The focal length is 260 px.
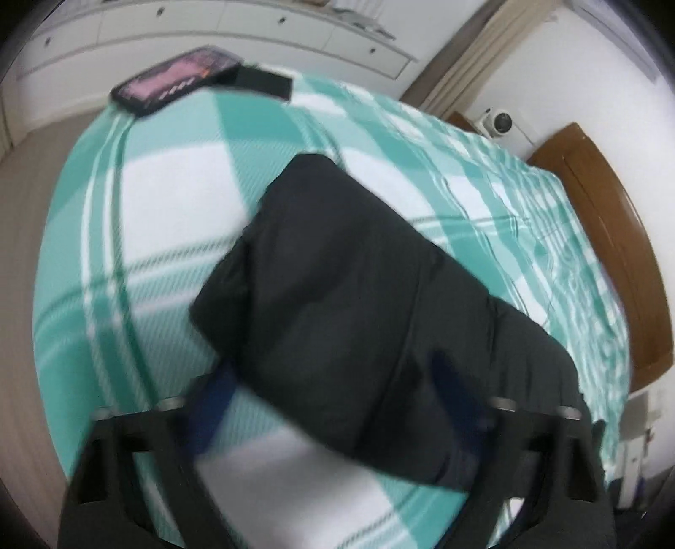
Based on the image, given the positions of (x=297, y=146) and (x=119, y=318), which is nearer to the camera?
(x=119, y=318)

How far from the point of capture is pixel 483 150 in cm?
57.3

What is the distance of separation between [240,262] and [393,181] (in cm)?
15.9

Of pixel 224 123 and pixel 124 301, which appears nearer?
pixel 124 301

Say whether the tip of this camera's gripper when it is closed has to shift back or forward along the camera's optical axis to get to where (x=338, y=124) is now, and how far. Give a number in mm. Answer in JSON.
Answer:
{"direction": "forward", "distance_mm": 90}

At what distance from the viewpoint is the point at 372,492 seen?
3.63 inches

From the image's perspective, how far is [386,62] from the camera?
3.901 ft

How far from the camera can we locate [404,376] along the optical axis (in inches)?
4.55

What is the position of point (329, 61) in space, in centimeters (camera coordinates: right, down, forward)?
(-3.2, -122.9, 109.2)

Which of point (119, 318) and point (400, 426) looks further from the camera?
point (400, 426)

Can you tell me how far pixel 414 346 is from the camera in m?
0.121

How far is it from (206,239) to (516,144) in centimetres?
199.0

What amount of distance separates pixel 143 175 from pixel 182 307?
83 millimetres

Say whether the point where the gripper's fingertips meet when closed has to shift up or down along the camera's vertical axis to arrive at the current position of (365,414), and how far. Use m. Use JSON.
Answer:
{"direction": "down", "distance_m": 0.025}

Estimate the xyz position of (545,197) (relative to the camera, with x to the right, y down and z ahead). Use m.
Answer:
(0.933, -0.359, 0.830)

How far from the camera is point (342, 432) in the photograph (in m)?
0.097

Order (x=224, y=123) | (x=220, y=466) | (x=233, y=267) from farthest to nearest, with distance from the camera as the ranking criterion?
(x=224, y=123), (x=233, y=267), (x=220, y=466)

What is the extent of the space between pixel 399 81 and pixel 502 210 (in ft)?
5.305

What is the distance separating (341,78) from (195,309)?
1674 millimetres

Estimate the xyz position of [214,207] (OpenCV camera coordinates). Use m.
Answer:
(-0.063, -0.037, 0.121)

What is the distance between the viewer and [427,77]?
4.327 feet

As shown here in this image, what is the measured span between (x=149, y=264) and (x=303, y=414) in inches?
3.65

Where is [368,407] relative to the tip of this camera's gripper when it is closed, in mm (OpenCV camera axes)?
(15, 22, -25)

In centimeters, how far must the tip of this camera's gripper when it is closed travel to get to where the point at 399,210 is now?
11.9

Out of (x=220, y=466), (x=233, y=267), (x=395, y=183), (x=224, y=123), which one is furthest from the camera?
(x=395, y=183)

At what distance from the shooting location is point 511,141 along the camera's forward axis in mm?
1314

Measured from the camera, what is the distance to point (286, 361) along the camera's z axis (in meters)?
0.097
